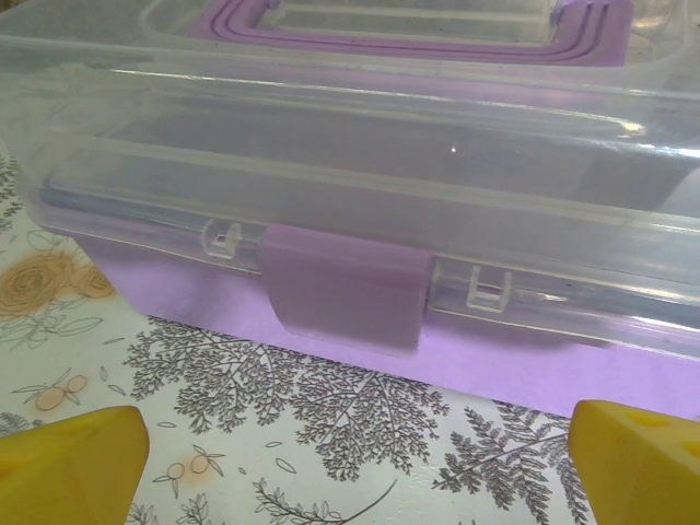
If the lid @ (543,179) were moved to the opposite side of the gripper, would it then be to the left of the gripper from the camera's view?
Yes.
Tap the lid @ (543,179) on its left side, camera view. Does the lid @ (543,179) end up farther or closer, relative to the purple latch @ (351,289)?
Farther.
